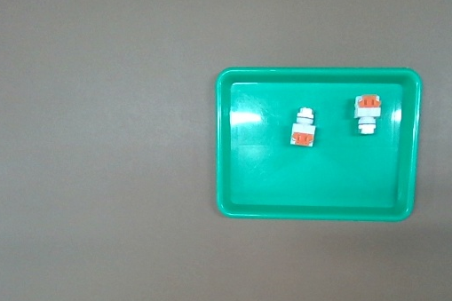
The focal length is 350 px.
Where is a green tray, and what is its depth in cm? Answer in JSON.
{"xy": [352, 177], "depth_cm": 60.6}
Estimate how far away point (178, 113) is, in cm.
60.3
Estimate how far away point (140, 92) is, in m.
0.600
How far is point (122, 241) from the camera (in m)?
0.645
